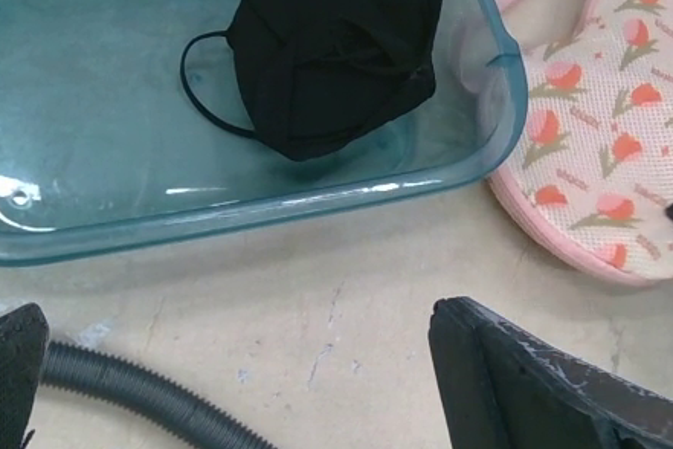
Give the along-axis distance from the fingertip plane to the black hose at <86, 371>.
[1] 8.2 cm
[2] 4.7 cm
[1] 8.2 cm
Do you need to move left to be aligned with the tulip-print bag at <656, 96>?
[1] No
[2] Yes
[1] No
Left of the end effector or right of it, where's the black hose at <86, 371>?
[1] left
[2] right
[1] left
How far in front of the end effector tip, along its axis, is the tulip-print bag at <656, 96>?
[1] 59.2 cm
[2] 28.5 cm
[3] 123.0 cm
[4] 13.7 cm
[2] 28.5 cm
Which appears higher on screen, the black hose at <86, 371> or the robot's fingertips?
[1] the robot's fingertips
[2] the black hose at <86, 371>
[1] the robot's fingertips
